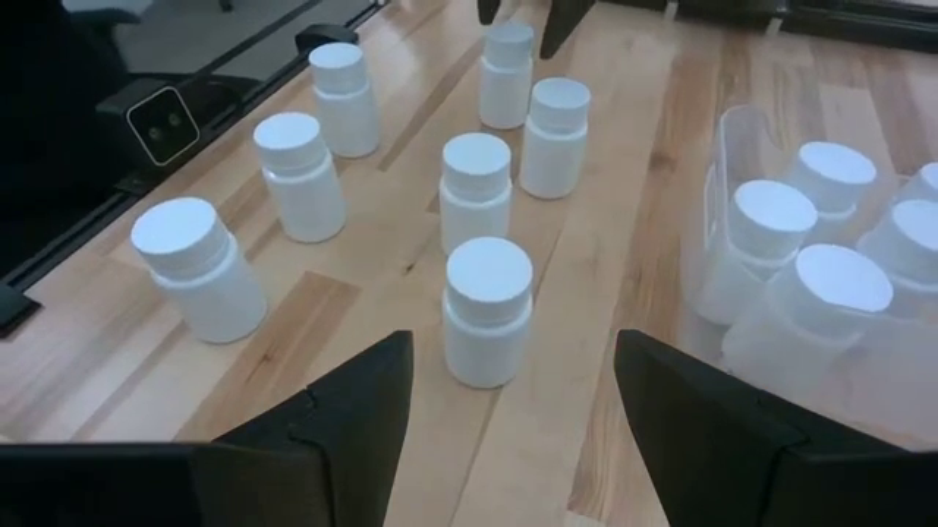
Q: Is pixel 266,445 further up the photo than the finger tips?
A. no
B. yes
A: A. no
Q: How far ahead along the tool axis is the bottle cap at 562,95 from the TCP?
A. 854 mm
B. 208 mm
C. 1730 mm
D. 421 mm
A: B. 208 mm
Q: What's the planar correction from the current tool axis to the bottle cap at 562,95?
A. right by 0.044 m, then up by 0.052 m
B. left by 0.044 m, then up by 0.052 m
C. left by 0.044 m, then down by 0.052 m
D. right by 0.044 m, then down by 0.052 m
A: A. right by 0.044 m, then up by 0.052 m
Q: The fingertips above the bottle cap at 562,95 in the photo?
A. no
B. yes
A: A. no
